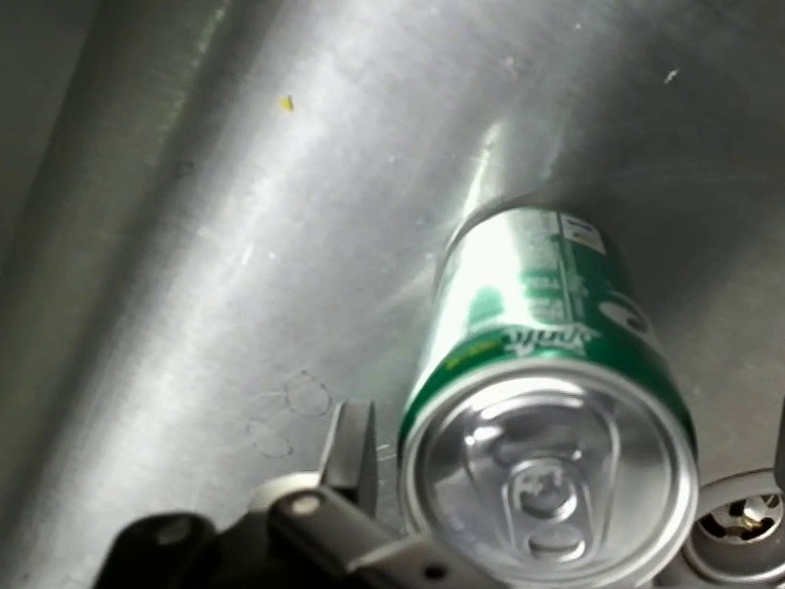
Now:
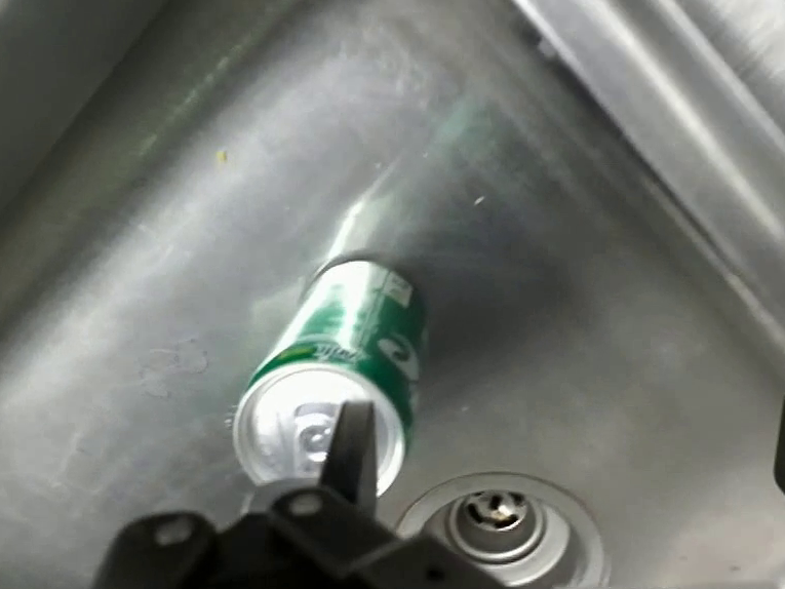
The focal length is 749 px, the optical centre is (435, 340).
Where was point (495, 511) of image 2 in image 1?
[740, 517]
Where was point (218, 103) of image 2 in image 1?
[264, 24]
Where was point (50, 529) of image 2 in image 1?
out of view
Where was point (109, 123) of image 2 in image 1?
[123, 91]
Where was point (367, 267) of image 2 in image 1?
[524, 214]
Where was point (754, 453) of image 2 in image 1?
out of view
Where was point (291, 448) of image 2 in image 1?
[497, 522]
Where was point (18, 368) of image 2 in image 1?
[97, 453]
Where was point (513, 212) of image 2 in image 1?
[730, 79]
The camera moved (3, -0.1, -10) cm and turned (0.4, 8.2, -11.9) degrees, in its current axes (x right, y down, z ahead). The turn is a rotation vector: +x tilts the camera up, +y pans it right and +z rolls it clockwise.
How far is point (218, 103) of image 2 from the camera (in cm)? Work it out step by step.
Match in image 1: (264, 24)
Lens distortion: small
With the camera's turn undone = (264, 24) rotated by (-0.4, -8.2, 11.9) degrees = (220, -22)
Parallax in y = -22 − 103 = -125 px
Pixels from centre = -22 − 340 = -362 px
Depth = (focal length × move down − pixels from centre × move ahead) ÷ parallax = (749 × (-0.1) − (-362) × (-10)) ÷ (-125) = (-74.9 − 3620) ÷ (-125) = -3694.9 ÷ (-125) = 29.6 cm
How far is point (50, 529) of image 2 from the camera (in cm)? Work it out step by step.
Match in image 1: out of view, so can't triangulate
Depth by eye ≈ 38.2 cm
